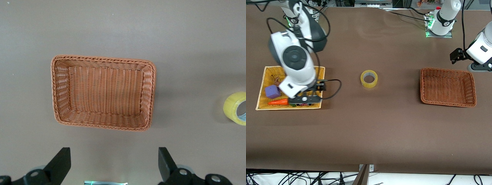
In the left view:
Need the brown basket @ x=103, y=59's length. Give it in metres. 0.332
width check, the brown basket @ x=103, y=59 vs 0.2 m: is it wider
Yes or no? Yes
What is the distance between the camera and the brown basket @ x=103, y=59 (metres)? 0.450
